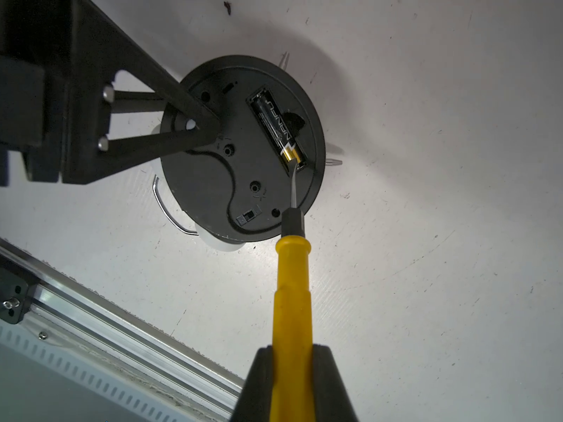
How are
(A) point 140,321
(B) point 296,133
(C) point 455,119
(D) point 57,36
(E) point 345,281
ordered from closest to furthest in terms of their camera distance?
(D) point 57,36 → (B) point 296,133 → (C) point 455,119 → (E) point 345,281 → (A) point 140,321

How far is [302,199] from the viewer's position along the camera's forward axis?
174mm

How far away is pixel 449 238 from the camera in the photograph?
229 mm

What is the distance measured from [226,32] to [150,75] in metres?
0.113

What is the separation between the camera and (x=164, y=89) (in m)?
0.121

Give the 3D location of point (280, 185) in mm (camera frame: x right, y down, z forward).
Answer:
(0, -17, 172)

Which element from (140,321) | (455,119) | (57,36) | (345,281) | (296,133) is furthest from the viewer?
(140,321)

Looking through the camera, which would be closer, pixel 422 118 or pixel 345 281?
pixel 422 118

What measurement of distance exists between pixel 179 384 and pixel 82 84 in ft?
1.052

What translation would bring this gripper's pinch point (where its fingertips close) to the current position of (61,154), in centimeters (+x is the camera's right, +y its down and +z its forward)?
(-9.3, -7.6, 0.3)

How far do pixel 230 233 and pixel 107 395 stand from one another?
0.305m

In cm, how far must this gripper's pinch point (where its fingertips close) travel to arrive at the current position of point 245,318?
18.6

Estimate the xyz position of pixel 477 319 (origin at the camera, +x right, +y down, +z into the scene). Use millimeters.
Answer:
(208, 108, 250)

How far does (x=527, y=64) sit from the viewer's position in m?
0.192

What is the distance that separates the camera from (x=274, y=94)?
0.517ft

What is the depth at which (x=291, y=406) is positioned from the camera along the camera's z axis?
6.9 cm

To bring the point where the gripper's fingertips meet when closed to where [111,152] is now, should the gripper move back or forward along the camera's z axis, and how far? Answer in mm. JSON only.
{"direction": "forward", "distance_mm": 21}

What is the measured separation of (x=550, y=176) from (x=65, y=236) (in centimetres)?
47.0

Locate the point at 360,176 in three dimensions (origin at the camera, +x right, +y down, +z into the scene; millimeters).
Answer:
(72, -29, 218)

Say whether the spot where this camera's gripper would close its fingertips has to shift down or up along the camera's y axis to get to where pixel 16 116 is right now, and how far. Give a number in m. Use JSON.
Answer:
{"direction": "up", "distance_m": 0.083}

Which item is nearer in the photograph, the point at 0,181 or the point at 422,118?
the point at 0,181

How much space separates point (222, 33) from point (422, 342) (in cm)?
34.5

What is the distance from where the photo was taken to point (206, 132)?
0.154m

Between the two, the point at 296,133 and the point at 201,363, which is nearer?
the point at 296,133

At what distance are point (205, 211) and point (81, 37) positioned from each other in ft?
0.369

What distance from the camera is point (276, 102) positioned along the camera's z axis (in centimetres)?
15.9

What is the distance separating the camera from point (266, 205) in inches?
6.94
